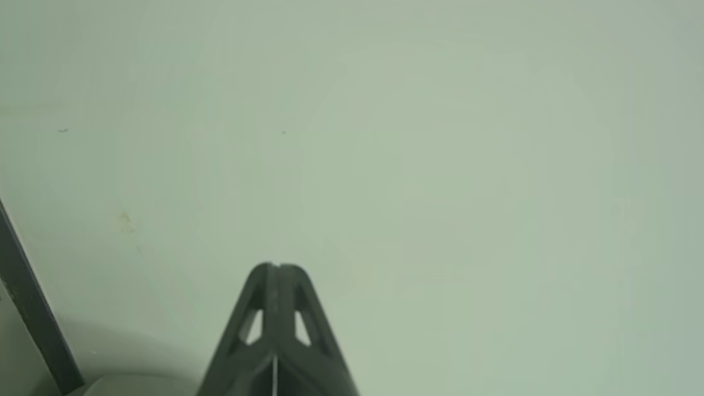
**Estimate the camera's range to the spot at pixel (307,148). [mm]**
The camera is 497mm from the spot at pixel (307,148).

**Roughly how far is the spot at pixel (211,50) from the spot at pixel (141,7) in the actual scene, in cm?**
My estimate is 8.3cm.

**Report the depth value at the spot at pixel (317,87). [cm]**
That's 47.7cm.

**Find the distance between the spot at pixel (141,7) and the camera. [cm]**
About 48.6cm from the camera.

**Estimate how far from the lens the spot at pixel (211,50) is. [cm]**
Its depth is about 48.5cm.

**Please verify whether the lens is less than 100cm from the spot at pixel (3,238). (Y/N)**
Y

